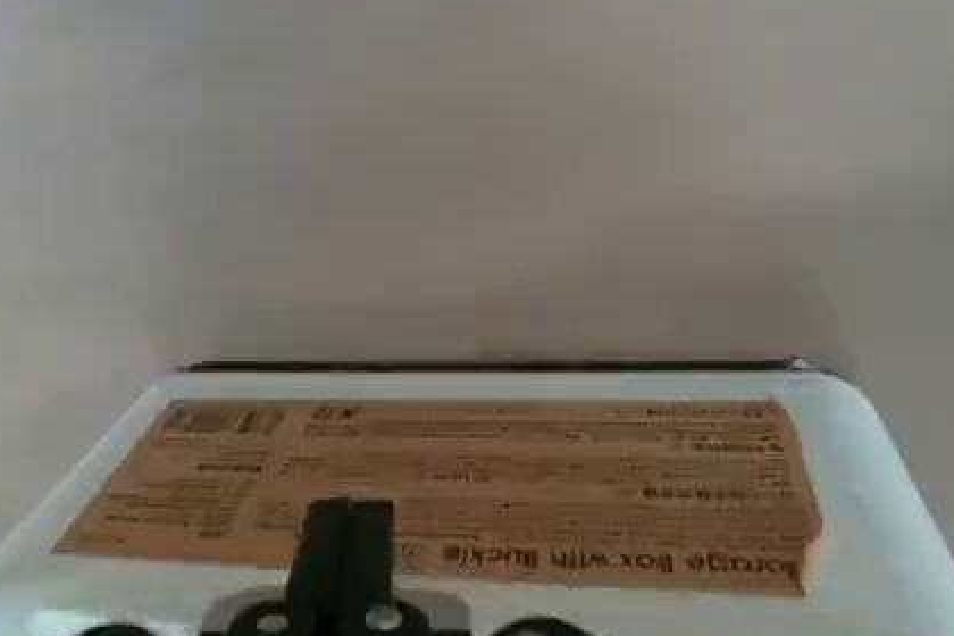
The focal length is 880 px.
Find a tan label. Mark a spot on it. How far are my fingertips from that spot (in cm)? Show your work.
Where the fingertips would meet: at (356, 539), depth ≈ 15.6 cm
Tan label: at (607, 494), depth ≈ 17.9 cm
Ahead = object depth − fingertip depth = 17.9 − 15.6 = 2.3 cm
Right of the fingertips ≈ 5.0 cm
Down from the fingertips ≈ -0.1 cm
Distance = √(ahead² + right² + down²) = √(2.3² + 5.0² + (-0.1)²) = 5.5 cm
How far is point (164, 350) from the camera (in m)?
0.261
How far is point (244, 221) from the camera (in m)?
0.238
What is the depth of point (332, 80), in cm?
21.6
